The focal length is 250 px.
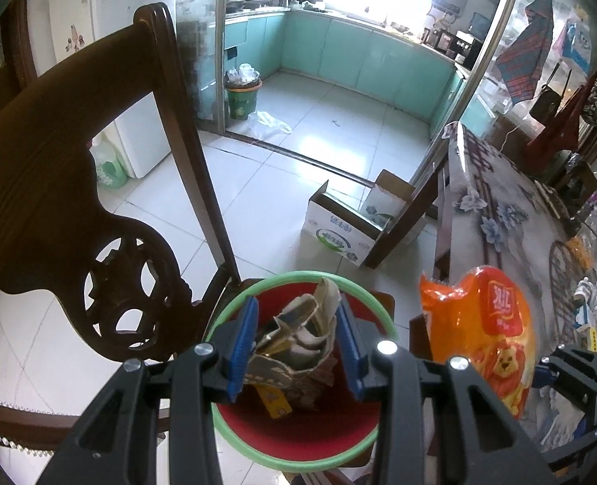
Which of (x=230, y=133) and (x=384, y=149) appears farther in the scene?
(x=384, y=149)

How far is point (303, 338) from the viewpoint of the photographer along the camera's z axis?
4.48 inches

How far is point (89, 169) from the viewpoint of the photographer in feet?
0.488

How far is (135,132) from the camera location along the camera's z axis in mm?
982

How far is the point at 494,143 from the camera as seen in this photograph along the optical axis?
2.769 feet

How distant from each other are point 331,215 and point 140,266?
2.723 ft

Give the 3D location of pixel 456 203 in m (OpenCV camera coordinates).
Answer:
(0.271, -0.065, 0.358)

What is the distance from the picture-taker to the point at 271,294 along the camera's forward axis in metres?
0.307

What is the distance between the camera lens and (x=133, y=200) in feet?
3.673

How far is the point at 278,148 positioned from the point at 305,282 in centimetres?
131.9

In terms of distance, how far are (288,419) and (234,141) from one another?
150.4cm

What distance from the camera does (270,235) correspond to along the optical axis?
112.8 centimetres

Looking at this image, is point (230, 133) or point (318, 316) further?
point (230, 133)

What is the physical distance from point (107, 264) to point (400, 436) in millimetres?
257

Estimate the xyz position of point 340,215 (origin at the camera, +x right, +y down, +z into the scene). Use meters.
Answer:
(0.169, -0.108, 0.986)

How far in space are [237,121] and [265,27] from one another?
98.5cm

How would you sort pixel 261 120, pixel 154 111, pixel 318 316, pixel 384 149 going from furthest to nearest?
pixel 384 149
pixel 261 120
pixel 154 111
pixel 318 316

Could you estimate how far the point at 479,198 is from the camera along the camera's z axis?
34.0 cm

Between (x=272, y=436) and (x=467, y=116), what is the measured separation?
4.301 feet

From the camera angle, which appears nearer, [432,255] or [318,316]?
[318,316]

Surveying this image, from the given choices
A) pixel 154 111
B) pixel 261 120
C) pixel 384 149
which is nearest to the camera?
pixel 154 111

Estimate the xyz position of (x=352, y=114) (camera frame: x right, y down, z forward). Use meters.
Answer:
(0.458, -1.079, 1.864)

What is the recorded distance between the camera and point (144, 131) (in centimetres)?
103.6
